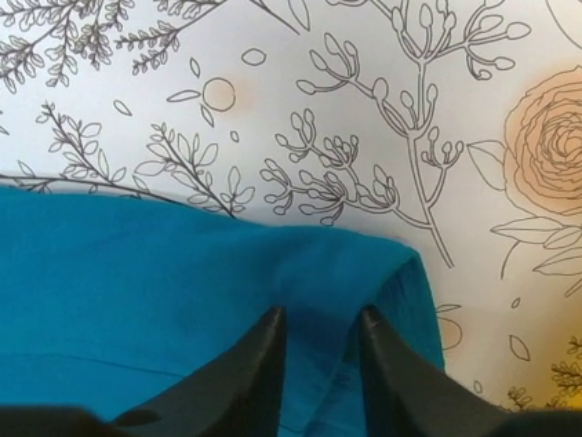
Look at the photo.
What's the distance to pixel column 368, row 144 from the camera position? Roughly is fine.
Answer: Roughly 15 cm.
Give me the depth of pixel column 469, row 25. Roughly is fine.
Answer: Roughly 14 cm.
At what distance from the camera does pixel column 446, row 346 appear? Roughly is fine.
Answer: Roughly 16 cm.
Camera-to-pixel column 54, row 310 range? Roughly is fine.
Answer: Roughly 16 cm.
